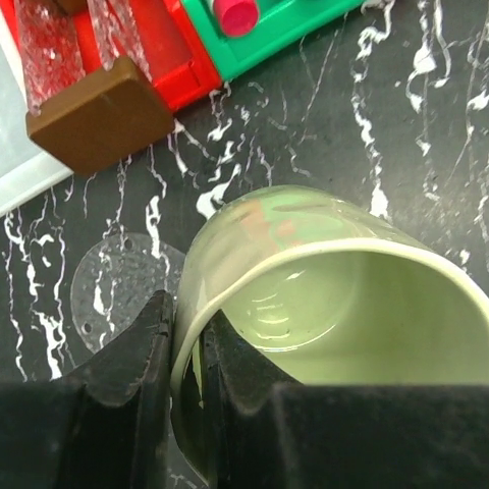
Ignore everything else; how wide is the brown block at 107,116? A rough figure will do. approximately 0.08 m
Need the closer of the brown block at 107,116 and the pale green mug to the camera. the pale green mug
